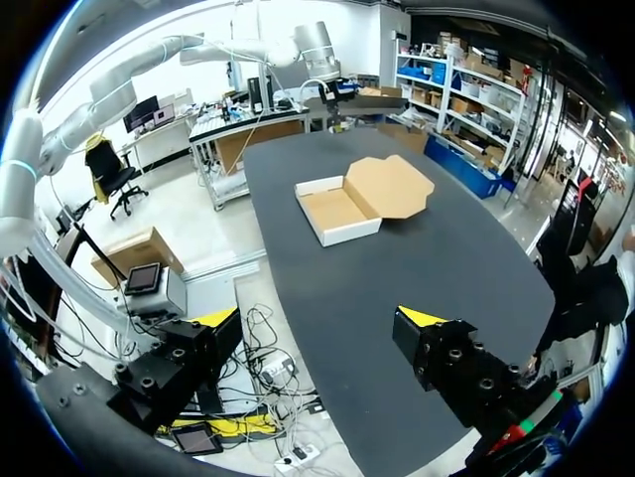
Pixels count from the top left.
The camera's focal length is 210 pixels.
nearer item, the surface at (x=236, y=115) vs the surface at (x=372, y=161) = the surface at (x=372, y=161)
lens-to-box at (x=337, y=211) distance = 0.53 metres
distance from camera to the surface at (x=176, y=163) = 2.67 metres
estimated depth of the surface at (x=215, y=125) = 1.31 metres
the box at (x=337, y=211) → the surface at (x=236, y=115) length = 1.46 metres
